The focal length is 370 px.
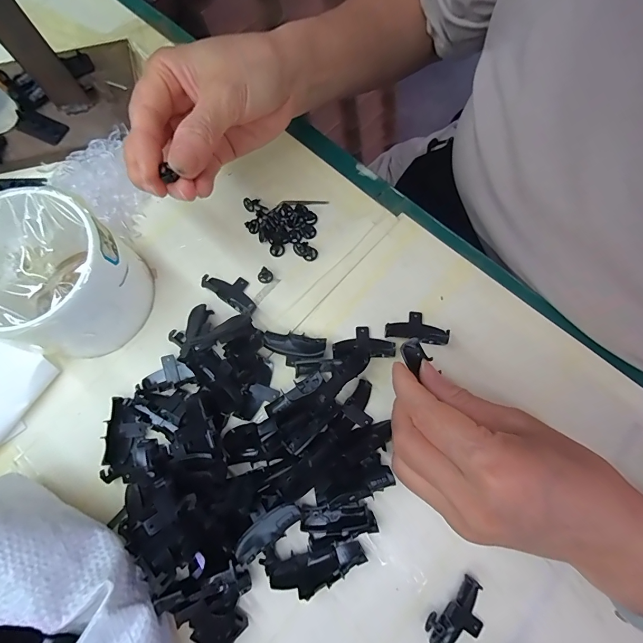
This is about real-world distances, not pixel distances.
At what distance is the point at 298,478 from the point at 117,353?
0.498ft

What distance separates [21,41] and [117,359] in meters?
0.219

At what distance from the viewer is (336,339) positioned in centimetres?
25.8

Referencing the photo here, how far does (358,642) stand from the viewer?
8.52 inches

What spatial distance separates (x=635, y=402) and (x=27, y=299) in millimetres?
371

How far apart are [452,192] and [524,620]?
0.322 metres

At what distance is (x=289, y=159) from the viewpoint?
294 millimetres

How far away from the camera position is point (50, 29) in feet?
1.097

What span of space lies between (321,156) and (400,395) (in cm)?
20.0

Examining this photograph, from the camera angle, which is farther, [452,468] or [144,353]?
[144,353]

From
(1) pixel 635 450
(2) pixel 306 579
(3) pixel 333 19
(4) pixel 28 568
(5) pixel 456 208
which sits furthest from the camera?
(5) pixel 456 208

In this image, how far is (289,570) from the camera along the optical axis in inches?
8.60

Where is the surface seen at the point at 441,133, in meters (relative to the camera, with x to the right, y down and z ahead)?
(0.152, -0.240, 0.477)

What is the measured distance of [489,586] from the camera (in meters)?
0.217

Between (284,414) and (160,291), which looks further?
(160,291)

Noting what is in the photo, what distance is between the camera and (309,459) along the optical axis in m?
0.216

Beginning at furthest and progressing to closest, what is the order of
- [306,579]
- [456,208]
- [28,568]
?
[456,208], [306,579], [28,568]

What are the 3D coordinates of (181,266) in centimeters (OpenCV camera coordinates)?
(-10.3, -4.0, 27.7)

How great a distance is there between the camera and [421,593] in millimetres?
217

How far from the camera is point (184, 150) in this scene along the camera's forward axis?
196mm

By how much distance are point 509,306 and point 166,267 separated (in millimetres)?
249

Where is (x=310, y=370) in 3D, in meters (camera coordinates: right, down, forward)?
(-0.008, 0.033, 0.249)

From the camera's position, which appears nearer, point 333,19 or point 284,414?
point 284,414
